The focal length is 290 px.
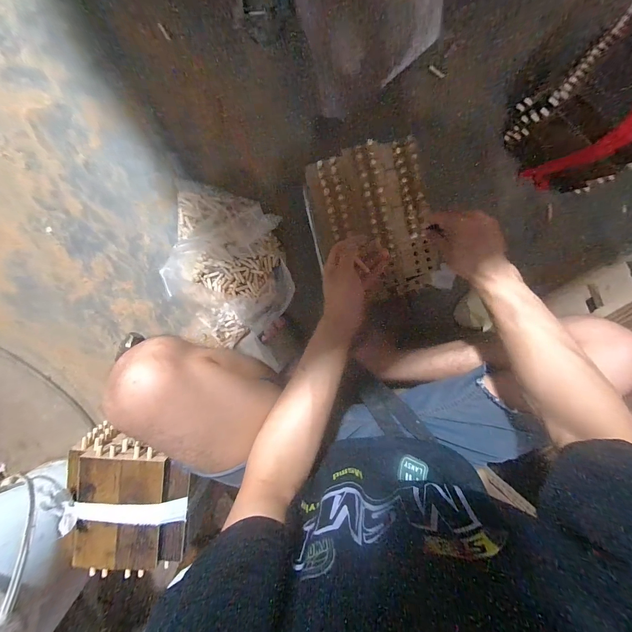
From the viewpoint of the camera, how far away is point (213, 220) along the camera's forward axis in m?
0.64

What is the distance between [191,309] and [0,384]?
59.0 centimetres

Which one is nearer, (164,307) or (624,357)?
(624,357)

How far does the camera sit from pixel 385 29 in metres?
0.57

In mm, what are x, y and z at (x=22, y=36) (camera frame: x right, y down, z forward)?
(-630, -600, 616)

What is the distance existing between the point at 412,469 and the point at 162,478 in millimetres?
385

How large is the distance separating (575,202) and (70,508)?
1157 mm

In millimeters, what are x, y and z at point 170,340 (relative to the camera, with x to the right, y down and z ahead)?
(-179, 30, 352)

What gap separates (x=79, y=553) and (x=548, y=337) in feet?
2.46

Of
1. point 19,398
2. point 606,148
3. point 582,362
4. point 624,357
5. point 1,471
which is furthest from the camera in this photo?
point 19,398

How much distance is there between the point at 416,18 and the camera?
1.836 feet

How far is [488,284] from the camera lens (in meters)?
0.39

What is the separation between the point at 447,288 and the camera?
54.9 centimetres

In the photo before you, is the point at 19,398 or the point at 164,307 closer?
the point at 164,307

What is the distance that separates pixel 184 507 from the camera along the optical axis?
46.9 cm

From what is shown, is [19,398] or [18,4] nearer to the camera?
[18,4]

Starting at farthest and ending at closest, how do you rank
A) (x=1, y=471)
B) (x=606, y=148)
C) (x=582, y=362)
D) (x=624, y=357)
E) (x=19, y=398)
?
(x=19, y=398)
(x=1, y=471)
(x=606, y=148)
(x=624, y=357)
(x=582, y=362)

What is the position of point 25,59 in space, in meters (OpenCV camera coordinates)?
(-0.627, -0.555, 0.619)

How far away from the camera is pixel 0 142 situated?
633mm

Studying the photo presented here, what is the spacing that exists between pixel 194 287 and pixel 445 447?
59.6cm

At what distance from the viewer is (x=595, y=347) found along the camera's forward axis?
427 millimetres

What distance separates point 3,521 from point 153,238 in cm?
59.0

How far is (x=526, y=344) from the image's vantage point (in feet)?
1.15
